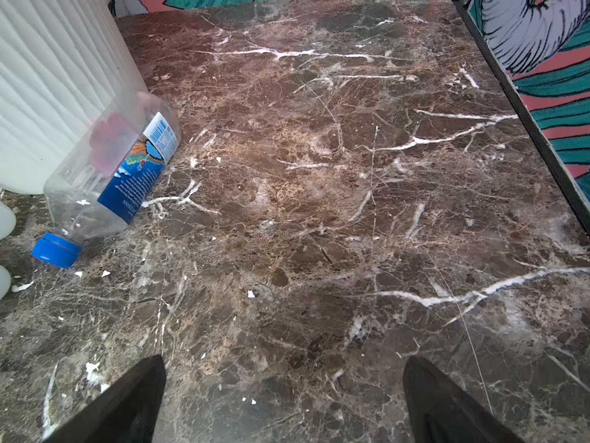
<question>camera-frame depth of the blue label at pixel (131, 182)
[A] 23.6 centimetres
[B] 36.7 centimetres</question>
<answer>A</answer>
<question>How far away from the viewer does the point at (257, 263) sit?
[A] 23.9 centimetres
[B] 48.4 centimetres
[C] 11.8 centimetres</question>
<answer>A</answer>
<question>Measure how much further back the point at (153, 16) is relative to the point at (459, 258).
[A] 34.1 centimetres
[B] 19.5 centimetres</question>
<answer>B</answer>
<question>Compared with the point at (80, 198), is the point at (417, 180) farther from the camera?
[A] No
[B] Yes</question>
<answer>B</answer>
